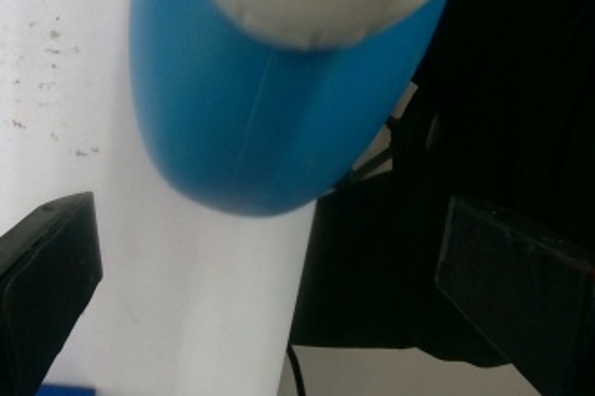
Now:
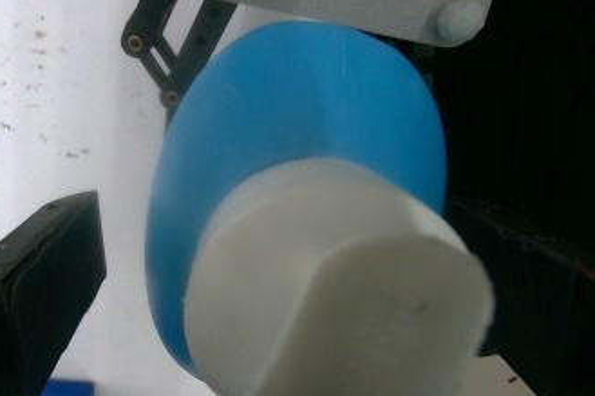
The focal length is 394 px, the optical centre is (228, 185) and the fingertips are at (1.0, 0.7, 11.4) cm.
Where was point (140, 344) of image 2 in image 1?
[143, 348]
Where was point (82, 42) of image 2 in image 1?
[95, 42]
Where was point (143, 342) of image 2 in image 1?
[147, 346]
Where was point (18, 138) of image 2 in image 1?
[29, 136]
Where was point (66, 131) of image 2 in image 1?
[76, 129]
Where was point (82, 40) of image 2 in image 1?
[96, 40]
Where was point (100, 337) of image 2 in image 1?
[104, 340]
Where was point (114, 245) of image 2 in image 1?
[121, 244]
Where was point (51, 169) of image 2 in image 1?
[61, 167]
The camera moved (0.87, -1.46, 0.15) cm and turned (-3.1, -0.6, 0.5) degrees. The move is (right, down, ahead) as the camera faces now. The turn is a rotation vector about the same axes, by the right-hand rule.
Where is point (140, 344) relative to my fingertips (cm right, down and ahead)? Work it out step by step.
Same point in image 1: (143, 348)
Lens distortion: small
Corrected for the turn = (143, 348) rotated by (3.1, 0.6, -0.5) degrees = (150, 324)
Disparity in y = 324 − 344 = -20 px
Pixels from centre = 324 − 185 = 139 px
Depth = (focal length × move down − pixels from centre × move ahead) ÷ disparity = (394 × (-1.46) − 139 × 0.15) ÷ (-20) = (-575.24 − 20.85) ÷ (-20) = -596.09 ÷ (-20) = 29.8 cm
Right of the camera = (x − centre x) × depth ÷ focal length = (140 − 228) × 29.8 ÷ 394 = -6.7 cm
Down from the camera = (y − centre y) × depth ÷ focal length = (344 − 185) × 29.8 ÷ 394 = 12.0 cm
Offset = (right, down, depth) − fingertips = (-6.7, 12.0, 29.8) − (1.0, 0.7, 11.4) = (-7.7, 11.3, 18.4) cm
Between the fingers? no
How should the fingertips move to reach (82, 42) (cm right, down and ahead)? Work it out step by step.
Same point in image 1: (95, 42)
Lens distortion: small
Corrected for the turn = (95, 42) rotated by (3.1, 0.6, -0.5) degrees = (95, 19)
Disparity in y = 19 − 42 = -23 px
Pixels from centre = 19 − 185 = -166 px
Depth = (focal length × move down − pixels from centre × move ahead) ÷ disparity = (394 × (-1.46) − (-166) × 0.15) ÷ (-23) = (-575.24 − (-24.9)) ÷ (-23) = -550.34 ÷ (-23) = 23.9 cm
Right of the camera = (x − centre x) × depth ÷ focal length = (82 − 228) × 23.9 ÷ 394 = -8.9 cm
Down from the camera = (y − centre y) × depth ÷ focal length = (42 − 185) × 23.9 ÷ 394 = -8.7 cm
Offset = (right, down, depth) − fingertips = (-8.9, -8.7, 23.9) − (1.0, 0.7, 11.4) = (-9.9, -9.4, 12.5) cm
Between the fingers? no
